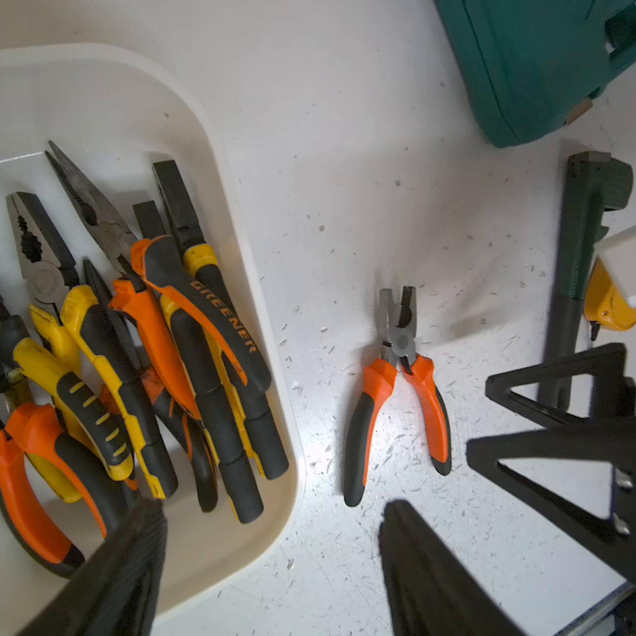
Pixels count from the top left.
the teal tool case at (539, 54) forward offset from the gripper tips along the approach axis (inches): 8.4
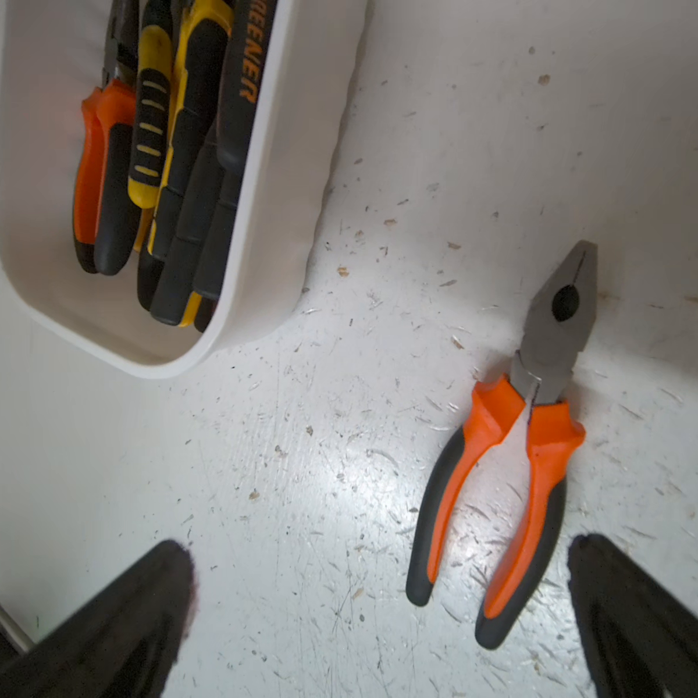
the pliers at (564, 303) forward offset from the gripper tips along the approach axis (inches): 3.0
